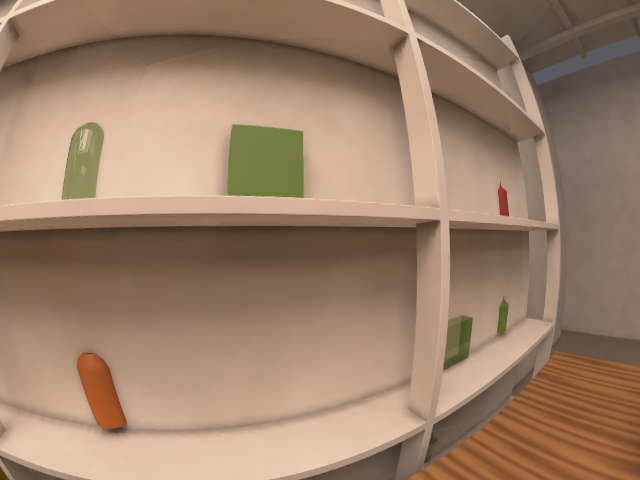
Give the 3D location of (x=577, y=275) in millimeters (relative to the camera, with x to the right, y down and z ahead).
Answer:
(4002, 552, 2530)

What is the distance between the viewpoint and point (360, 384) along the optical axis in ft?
2.393

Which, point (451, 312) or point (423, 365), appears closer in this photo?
point (423, 365)

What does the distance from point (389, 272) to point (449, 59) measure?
31.38 inches

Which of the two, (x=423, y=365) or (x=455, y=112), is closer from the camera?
(x=423, y=365)

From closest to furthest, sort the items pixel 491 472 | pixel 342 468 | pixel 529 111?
1. pixel 491 472
2. pixel 342 468
3. pixel 529 111

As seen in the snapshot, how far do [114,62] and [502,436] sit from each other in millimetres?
1536

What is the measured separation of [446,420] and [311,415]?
0.769m

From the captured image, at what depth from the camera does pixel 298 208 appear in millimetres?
436

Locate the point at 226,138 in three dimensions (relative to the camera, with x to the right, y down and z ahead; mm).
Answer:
(-240, -261, 595)

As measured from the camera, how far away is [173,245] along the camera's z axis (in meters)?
0.541

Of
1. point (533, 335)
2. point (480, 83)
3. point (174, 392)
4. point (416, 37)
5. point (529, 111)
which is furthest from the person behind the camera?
point (529, 111)

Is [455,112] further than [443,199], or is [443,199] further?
[455,112]

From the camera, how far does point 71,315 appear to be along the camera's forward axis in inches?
16.30

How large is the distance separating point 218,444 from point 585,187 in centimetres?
489.5

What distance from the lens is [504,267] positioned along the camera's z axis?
43.04 inches

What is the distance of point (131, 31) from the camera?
0.439 metres

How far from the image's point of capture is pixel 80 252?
1.434ft

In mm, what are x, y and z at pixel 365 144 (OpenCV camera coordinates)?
(143, -299, 760)

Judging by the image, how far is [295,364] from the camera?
649 millimetres

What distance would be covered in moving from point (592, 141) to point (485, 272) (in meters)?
3.928

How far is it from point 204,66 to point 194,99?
0.394ft

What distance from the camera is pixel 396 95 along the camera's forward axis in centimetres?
82.9
